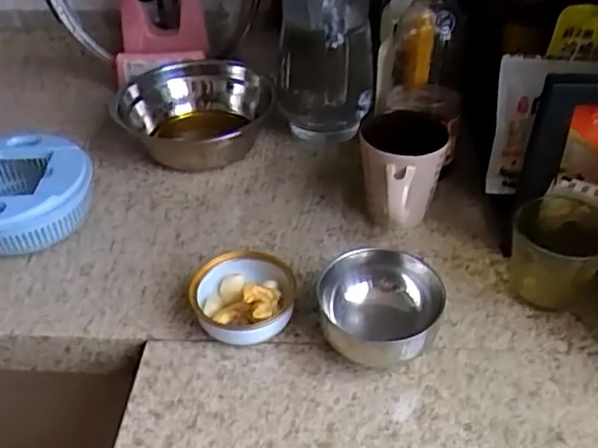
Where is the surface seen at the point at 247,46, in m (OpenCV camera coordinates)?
(-0.084, -0.291, 1.041)

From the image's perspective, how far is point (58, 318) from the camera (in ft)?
2.047

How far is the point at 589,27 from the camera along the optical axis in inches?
24.56

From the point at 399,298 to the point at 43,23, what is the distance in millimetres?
745

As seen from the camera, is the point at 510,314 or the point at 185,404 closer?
the point at 185,404

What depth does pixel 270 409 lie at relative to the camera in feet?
1.761

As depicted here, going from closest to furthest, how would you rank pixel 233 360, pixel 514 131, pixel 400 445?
1. pixel 400 445
2. pixel 233 360
3. pixel 514 131

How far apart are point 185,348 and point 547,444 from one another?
12.75 inches

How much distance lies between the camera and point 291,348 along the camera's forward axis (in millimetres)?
590

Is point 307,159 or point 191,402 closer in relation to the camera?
point 191,402

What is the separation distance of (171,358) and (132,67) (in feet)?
1.611

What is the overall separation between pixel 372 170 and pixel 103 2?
19.62 inches

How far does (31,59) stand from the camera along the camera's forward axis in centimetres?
103.4

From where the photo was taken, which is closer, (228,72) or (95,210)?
(95,210)

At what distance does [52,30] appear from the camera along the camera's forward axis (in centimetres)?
98.7

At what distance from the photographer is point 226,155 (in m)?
0.819

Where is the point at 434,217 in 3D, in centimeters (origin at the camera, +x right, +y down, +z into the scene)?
(15.6, -0.8, 72.6)

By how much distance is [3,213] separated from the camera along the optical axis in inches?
25.09

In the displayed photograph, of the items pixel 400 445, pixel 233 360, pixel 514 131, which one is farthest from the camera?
pixel 514 131

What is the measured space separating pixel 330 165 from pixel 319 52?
14.2cm

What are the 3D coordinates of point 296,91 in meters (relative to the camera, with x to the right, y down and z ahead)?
(-0.003, -0.186, 0.890)

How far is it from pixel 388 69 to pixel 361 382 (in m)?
0.393

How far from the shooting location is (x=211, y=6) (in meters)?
1.057
